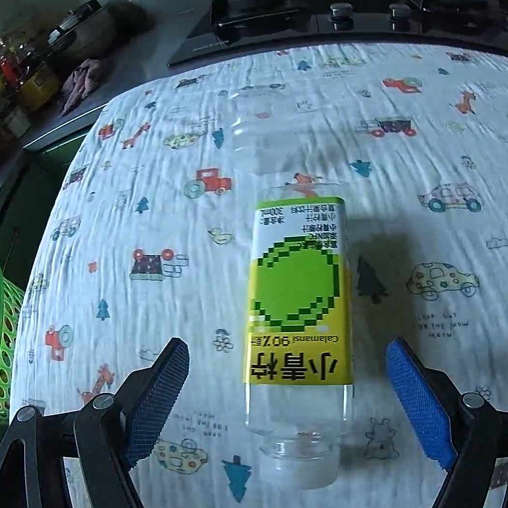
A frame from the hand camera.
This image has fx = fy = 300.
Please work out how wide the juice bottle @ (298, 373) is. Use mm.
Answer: 48 mm
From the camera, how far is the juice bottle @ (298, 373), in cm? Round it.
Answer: 13 cm
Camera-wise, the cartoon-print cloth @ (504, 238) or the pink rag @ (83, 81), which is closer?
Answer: the cartoon-print cloth
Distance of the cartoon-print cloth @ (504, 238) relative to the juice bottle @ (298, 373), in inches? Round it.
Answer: 7 in
